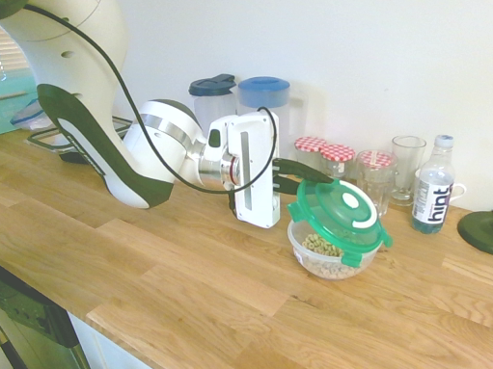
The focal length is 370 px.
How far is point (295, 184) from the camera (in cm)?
60.6
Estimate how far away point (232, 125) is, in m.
0.592
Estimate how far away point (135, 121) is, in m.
0.574
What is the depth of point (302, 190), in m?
0.605
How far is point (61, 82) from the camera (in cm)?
39.2
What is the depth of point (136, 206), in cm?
56.9
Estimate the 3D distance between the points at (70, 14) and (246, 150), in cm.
30.7
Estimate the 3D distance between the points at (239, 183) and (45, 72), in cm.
32.1
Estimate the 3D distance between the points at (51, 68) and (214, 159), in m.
0.270
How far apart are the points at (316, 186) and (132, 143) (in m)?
0.286
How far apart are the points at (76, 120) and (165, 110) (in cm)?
17.1
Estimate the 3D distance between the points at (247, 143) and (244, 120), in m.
0.038
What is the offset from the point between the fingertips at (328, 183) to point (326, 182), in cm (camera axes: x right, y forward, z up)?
-0.4, -1.2, 0.1
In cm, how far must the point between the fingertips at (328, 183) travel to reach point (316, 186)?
1.9
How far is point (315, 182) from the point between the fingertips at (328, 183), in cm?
2.2
